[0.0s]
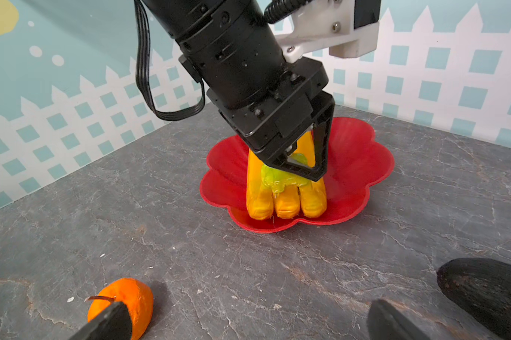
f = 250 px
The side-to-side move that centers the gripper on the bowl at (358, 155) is 15.8 centimeters to the right.
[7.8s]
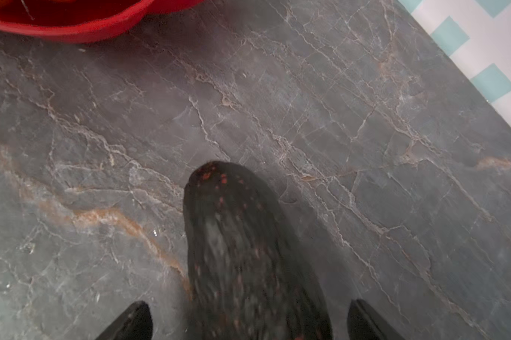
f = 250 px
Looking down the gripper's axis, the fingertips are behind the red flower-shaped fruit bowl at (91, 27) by 5.5 centimeters.
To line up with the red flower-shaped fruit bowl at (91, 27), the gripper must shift left.
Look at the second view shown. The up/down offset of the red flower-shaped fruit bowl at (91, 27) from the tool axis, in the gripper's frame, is 9.2 centimeters up.
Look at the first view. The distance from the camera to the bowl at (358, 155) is 35.3 centimeters.
